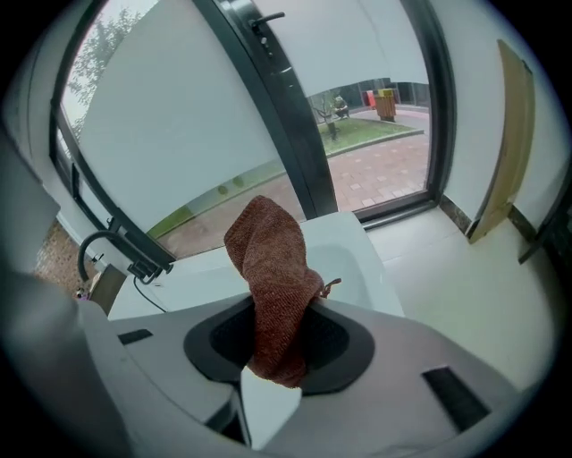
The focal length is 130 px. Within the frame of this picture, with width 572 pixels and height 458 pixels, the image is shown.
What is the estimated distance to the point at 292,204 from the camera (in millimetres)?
810

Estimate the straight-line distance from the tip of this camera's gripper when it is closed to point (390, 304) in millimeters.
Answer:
141

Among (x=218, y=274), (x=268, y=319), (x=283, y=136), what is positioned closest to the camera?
(x=268, y=319)

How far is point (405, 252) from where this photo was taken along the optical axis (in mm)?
612

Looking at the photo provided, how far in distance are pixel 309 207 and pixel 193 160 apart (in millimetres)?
693

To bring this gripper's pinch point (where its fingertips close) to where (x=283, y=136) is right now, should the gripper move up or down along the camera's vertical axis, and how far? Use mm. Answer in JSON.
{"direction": "up", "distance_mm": 439}

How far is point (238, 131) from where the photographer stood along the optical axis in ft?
1.70

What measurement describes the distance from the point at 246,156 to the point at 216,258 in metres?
0.51

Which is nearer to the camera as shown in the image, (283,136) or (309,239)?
(309,239)

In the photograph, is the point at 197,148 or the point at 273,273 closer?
the point at 273,273

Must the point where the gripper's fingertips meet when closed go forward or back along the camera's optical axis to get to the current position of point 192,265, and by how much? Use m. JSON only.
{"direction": "forward", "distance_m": 0.241}

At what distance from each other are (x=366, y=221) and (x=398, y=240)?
23.5cm

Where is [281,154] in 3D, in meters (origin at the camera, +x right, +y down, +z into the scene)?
(0.000, -0.332, 0.560)

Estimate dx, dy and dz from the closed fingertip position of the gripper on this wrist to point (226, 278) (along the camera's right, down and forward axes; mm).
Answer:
(-130, 71, 203)

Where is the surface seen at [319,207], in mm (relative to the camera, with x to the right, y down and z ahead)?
(216, -124, 758)

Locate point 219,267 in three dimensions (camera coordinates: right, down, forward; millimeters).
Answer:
(-145, 91, 291)

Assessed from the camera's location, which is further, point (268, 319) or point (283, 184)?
point (283, 184)

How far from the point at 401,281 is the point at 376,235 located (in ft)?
1.06

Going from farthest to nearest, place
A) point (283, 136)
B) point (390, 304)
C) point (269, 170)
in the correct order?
1. point (269, 170)
2. point (283, 136)
3. point (390, 304)

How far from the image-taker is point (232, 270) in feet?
0.95

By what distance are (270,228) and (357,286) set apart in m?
0.15

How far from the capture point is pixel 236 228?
0.353 ft

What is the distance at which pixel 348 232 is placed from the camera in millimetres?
217

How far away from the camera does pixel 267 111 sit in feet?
1.42

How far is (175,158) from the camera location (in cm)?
58.3

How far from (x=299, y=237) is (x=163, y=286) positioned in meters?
0.58

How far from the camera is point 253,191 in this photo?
2.485 feet
